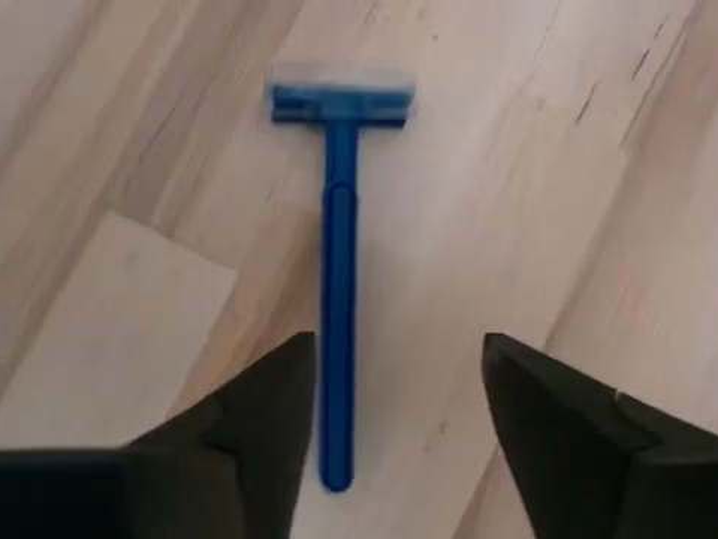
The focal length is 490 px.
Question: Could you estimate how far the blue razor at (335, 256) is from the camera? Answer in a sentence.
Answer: The blue razor at (335, 256) has a depth from the camera of 131mm.

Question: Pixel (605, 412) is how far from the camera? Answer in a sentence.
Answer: Pixel (605, 412) sits 67mm from the camera.

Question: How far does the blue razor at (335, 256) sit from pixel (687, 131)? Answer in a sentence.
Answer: Pixel (687, 131) and the blue razor at (335, 256) are 123mm apart.

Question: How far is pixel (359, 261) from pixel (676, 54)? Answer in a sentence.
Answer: The actual distance between pixel (359, 261) and pixel (676, 54) is close to 124mm.

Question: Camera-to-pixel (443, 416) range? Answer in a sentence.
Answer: The depth of pixel (443, 416) is 145mm.

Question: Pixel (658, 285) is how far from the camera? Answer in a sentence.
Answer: The range from the camera to pixel (658, 285) is 154mm.

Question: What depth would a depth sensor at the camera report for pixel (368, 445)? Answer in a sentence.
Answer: Pixel (368, 445) has a depth from the camera of 142mm.

